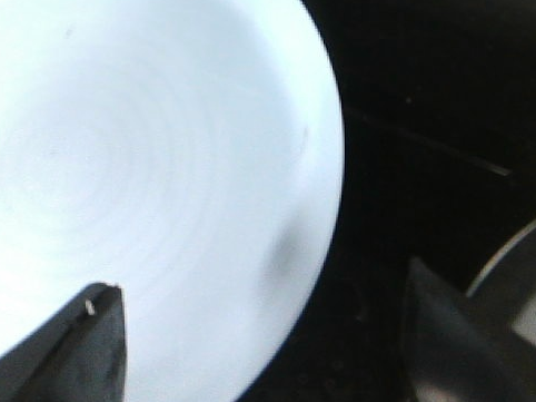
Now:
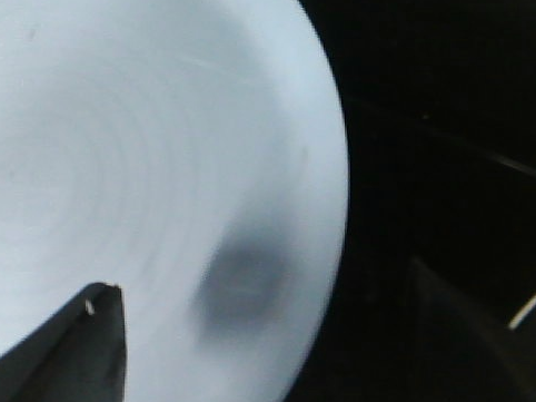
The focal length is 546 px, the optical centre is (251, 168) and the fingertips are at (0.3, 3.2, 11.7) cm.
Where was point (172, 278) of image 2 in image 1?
[189, 245]
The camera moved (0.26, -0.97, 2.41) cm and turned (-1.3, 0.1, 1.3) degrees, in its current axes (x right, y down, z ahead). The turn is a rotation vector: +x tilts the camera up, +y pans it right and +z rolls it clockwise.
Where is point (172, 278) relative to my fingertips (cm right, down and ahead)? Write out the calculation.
In image 1: (189, 245)
Lens distortion: small
With the camera's turn undone = (189, 245) rotated by (1.3, -0.1, -1.3) degrees = (190, 234)
Disparity in y = 234 − 278 = -44 px
Pixels from centre = 234 − 168 = 66 px
Depth = (focal length × move down − pixels from centre × move ahead) ÷ disparity = (546 × (-0.97) − 66 × 2.41) ÷ (-44) = (-529.62 − 159.06) ÷ (-44) = -688.68 ÷ (-44) = 15.7 cm
Right of the camera = (x − centre x) × depth ÷ focal length = (172 − 251) × 15.7 ÷ 546 = -2.3 cm
Down from the camera = (y − centre y) × depth ÷ focal length = (278 − 168) × 15.7 ÷ 546 = 3.2 cm
From the fingertips = (right, down, depth) − fingertips = (-2.3, 3.2, 15.7) − (0.3, 3.2, 11.7) = (-2.6, 0.0, 4.0) cm
If I closed now, would that point be between the fingertips? no
